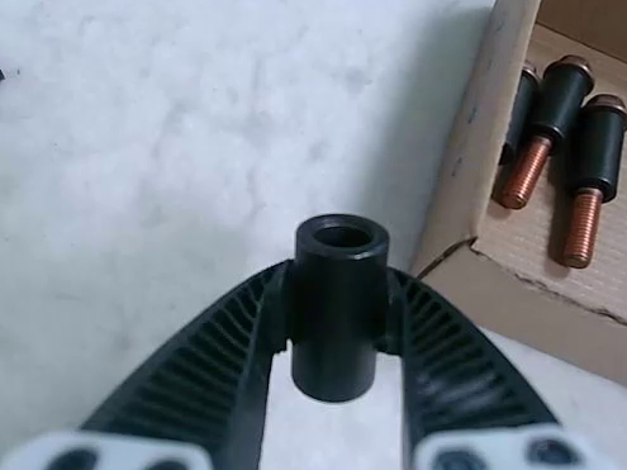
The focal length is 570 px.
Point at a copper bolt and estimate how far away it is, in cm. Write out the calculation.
Pixel: (519, 185)
Edge pixels: (509, 208), (544, 137)
Apparent size = √((544 - 509)² + (208 - 137)²) = 79 px
True size ≈ 3.1 cm
Depth = focal length × true size / apparent size = 570 × 3.1 / 79 = 22.4 cm
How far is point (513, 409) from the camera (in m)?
0.086
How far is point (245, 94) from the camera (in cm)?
21.2
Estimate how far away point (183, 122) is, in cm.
20.1
